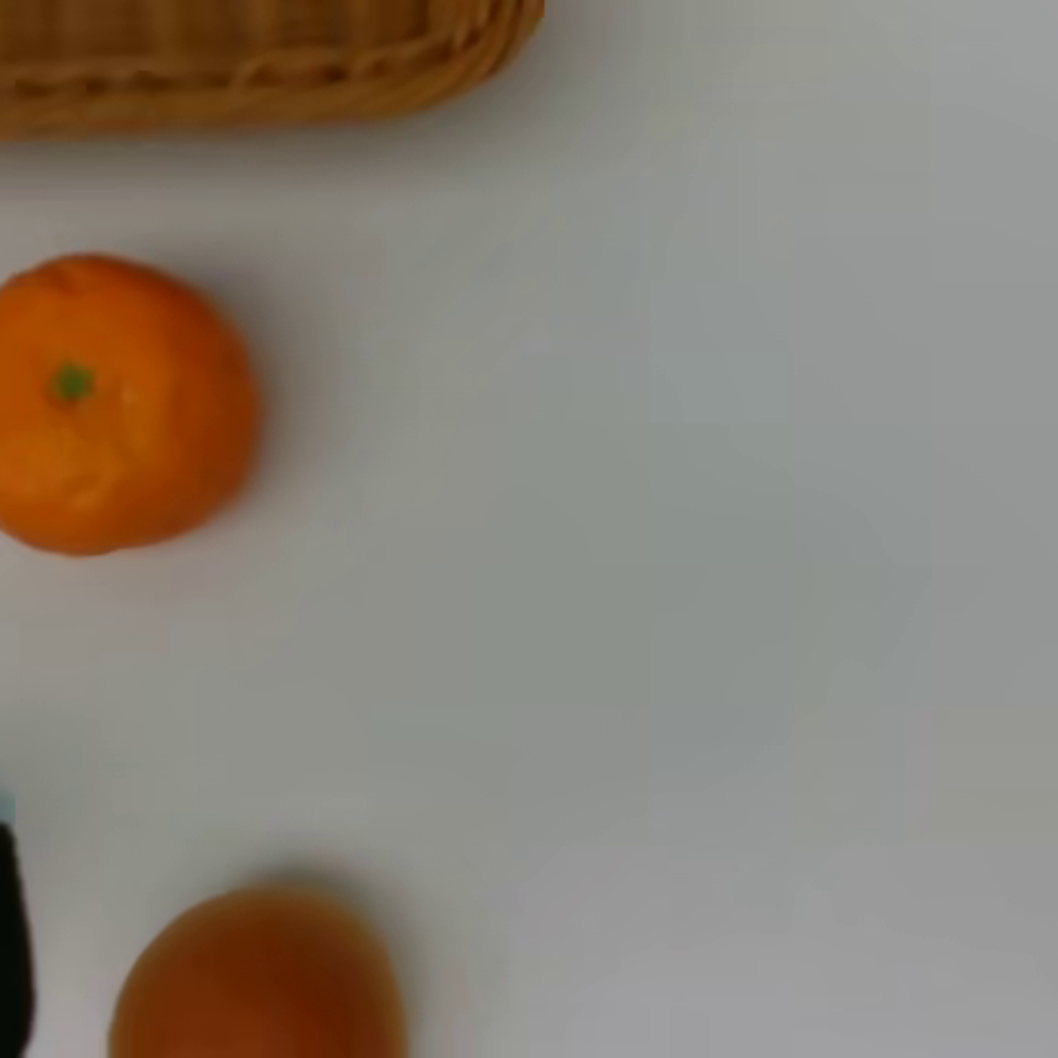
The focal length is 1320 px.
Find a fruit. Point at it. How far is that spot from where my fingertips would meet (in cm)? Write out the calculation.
Where the fingertips would meet: at (556, 878), depth ≈ 12.0 cm
Fruit: at (95, 395), depth ≈ 30.5 cm
Forward = object depth − fingertip depth = 30.5 − 12.0 = 18.5 cm
Right of the fingertips ≈ -9.8 cm
Down from the fingertips ≈ -6.3 cm
Straight-line distance = √(forward² + right² + down²) = √(18.5² + (-9.8)² + (-6.3)²) = 21.9 cm
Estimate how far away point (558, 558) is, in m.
0.348
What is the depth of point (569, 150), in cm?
36.6
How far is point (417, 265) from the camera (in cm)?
36.1
